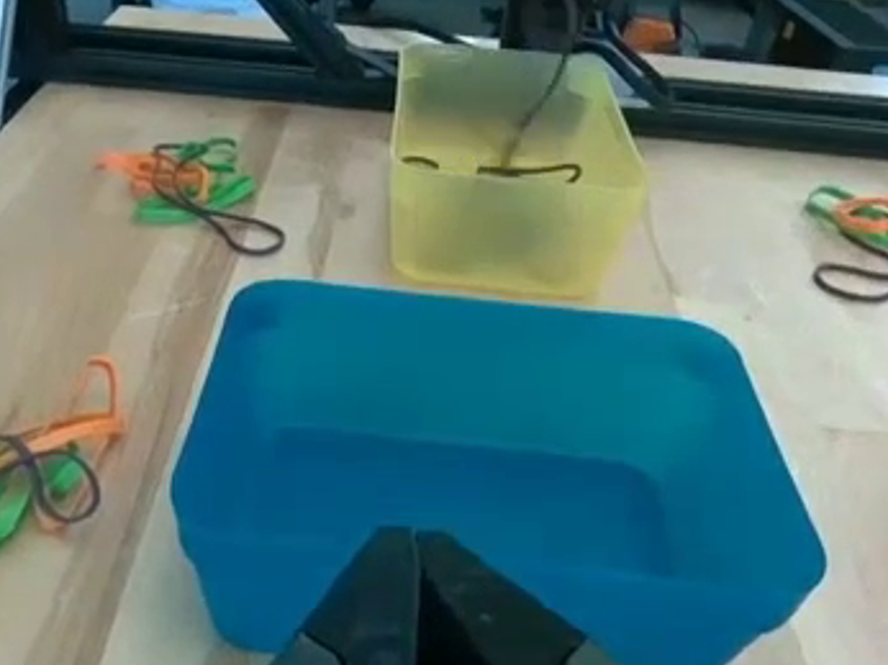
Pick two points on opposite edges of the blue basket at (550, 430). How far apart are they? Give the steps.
True span ≈ 18.5 cm
Opposite edges: (180, 456), (806, 516)
Span in the image = sqrt((806 - 180)^2 + (516 - 456)^2) = 629 px
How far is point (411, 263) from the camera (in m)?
0.442
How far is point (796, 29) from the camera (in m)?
2.071
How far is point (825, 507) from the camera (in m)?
0.340
